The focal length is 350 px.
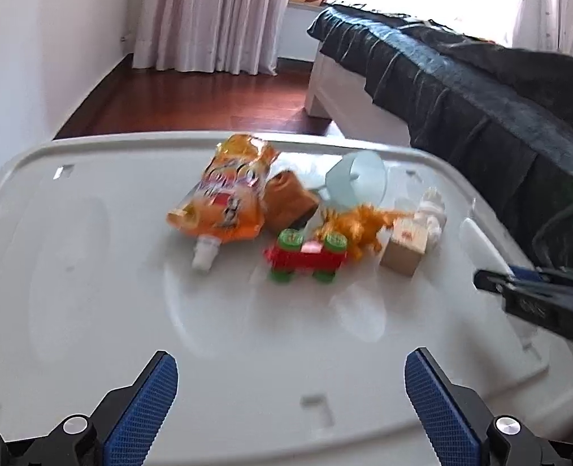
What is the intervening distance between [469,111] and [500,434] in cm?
57.5

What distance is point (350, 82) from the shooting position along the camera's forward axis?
3.461 ft

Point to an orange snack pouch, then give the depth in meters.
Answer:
(223,199), 0.302 meters

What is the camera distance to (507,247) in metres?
0.374

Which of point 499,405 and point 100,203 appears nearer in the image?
point 499,405

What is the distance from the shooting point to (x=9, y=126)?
2.020 ft

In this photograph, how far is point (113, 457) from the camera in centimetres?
6.0

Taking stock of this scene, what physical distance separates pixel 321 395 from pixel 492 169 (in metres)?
0.441

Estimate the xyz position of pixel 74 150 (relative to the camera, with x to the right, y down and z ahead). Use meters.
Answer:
(-0.266, -0.111, 0.374)

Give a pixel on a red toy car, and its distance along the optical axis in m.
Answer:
(305, 256), 0.275 m

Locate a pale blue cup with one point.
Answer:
[356,177]

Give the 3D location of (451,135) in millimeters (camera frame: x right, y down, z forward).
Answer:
(291, -180, 558)

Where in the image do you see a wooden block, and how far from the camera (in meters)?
(407, 247), 0.298 meters

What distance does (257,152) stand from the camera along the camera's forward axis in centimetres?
35.6

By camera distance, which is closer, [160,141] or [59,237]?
[59,237]

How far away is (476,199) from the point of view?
0.442 metres

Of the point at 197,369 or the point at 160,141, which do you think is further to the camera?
the point at 160,141

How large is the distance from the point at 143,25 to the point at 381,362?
1.953m

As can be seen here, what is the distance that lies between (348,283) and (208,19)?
5.892 ft

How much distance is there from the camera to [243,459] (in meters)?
0.168

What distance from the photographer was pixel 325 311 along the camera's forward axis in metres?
0.267

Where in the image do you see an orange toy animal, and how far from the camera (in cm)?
[359,225], 31.0 cm
